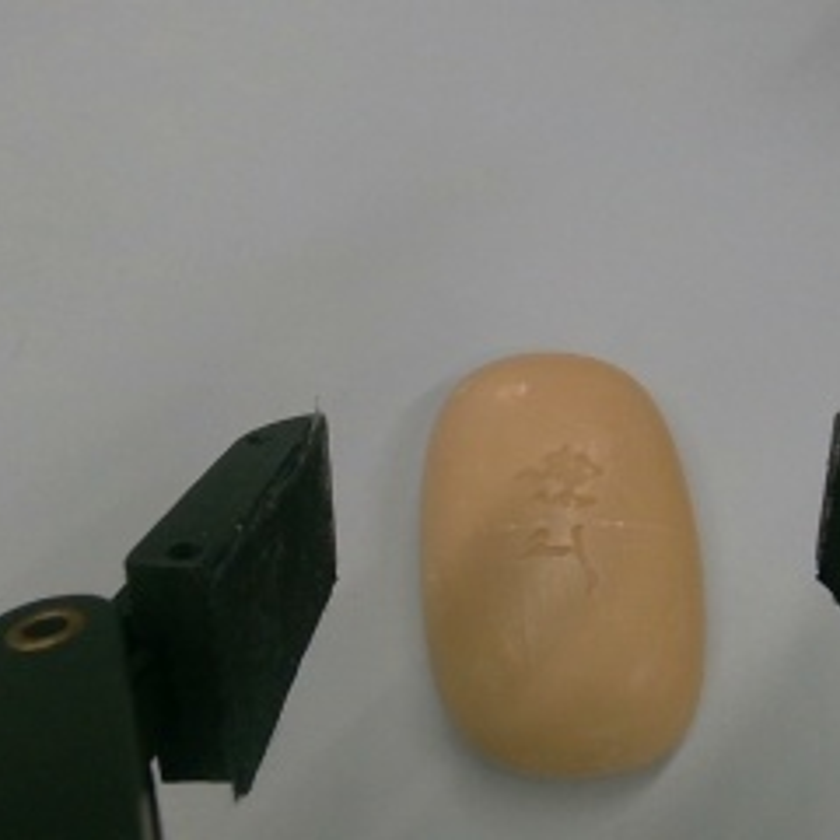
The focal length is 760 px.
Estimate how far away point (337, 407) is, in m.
0.191
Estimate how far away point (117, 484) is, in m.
0.180
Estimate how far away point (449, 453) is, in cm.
16.4
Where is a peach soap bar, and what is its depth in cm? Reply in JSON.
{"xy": [561, 568], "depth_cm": 14.8}
